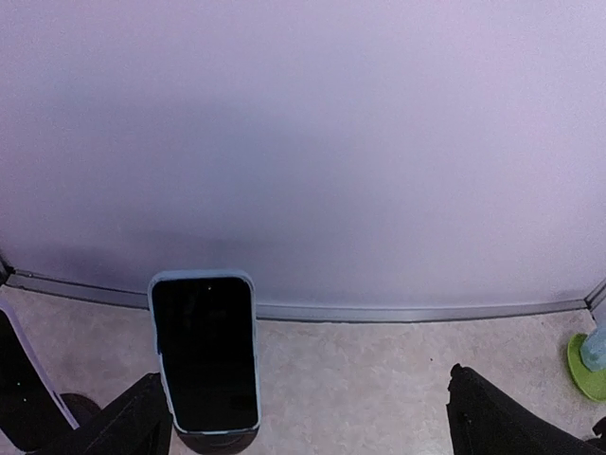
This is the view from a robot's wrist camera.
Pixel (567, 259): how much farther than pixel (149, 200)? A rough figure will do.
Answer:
0.14 m
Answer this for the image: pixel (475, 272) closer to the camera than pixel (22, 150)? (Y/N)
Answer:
N
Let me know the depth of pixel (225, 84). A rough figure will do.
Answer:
0.25 m
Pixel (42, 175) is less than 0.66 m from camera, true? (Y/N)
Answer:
Y
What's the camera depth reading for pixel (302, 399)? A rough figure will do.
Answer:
0.35 m
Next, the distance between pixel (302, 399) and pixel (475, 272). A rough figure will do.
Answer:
0.31 m
